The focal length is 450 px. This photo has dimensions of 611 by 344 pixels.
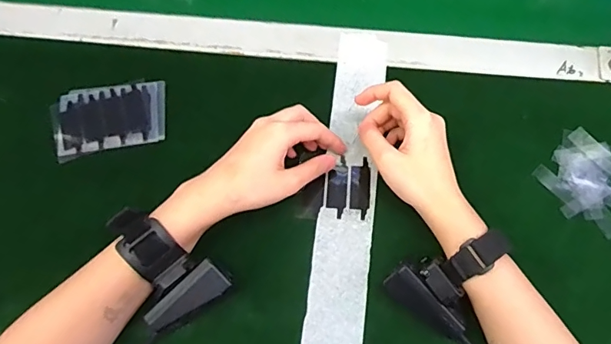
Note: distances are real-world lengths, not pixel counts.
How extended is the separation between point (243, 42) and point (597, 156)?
365 millimetres

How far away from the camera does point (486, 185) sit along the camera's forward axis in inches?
15.87

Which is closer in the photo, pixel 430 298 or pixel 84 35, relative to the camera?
pixel 430 298

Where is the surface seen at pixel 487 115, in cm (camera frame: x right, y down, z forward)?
(17.8, -5.5, 42.8)

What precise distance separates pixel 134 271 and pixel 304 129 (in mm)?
172

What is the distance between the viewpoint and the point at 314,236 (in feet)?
1.317

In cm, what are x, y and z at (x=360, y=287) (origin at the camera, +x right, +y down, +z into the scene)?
(4.8, 9.9, 38.3)

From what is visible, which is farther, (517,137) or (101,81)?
(101,81)

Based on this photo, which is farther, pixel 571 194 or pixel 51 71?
pixel 51 71

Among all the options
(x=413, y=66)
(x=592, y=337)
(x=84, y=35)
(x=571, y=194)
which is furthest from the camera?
(x=84, y=35)

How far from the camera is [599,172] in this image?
0.395 metres

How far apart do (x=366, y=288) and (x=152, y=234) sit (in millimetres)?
178

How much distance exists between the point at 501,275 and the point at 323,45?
285 millimetres

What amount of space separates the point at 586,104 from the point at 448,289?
246 millimetres

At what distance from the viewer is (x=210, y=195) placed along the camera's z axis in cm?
36.0

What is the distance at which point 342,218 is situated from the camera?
406 millimetres

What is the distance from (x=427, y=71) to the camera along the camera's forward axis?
450 millimetres

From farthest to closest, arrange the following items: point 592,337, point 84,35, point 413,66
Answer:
point 84,35 → point 413,66 → point 592,337

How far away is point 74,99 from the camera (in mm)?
477

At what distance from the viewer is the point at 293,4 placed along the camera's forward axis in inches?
27.77

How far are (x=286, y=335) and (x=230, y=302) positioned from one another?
0.055 metres

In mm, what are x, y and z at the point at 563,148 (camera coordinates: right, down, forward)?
(245, -22, 409)

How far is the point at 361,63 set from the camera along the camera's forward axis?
46.0 cm
